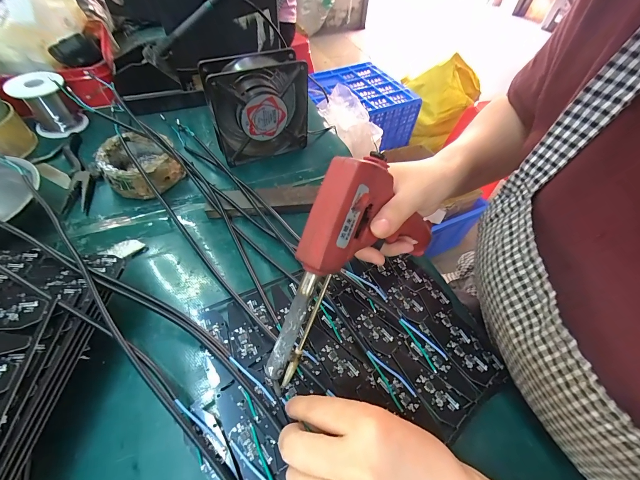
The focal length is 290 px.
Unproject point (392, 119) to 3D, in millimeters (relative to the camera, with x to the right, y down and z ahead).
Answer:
(303, -505, 1219)

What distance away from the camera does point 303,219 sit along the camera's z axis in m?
0.358

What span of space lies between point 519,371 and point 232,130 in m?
0.397

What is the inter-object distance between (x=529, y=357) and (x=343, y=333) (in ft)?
0.443

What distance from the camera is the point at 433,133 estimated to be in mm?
1416

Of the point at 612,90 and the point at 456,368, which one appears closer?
the point at 612,90

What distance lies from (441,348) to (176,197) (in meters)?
0.336

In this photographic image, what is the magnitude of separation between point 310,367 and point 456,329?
0.140 m

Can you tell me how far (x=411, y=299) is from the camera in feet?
0.925

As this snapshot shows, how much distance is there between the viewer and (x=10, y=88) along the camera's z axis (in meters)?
0.359

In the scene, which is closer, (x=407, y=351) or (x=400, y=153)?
(x=407, y=351)

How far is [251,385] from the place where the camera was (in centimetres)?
22.9

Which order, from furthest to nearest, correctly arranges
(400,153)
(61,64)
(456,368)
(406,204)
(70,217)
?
(400,153) → (61,64) → (70,217) → (456,368) → (406,204)

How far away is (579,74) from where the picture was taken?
0.215 meters

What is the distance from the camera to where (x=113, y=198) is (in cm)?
35.0

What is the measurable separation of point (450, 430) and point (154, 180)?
384mm

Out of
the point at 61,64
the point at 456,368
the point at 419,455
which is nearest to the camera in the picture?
the point at 419,455

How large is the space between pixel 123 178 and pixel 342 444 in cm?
34.1

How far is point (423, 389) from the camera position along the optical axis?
23.7 centimetres

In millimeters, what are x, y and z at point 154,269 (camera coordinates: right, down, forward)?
(-169, 31, 298)

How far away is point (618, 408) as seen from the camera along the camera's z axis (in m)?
0.128

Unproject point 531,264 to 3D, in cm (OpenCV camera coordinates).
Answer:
(13.3, 1.6, 18.3)

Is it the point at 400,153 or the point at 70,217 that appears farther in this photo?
the point at 400,153
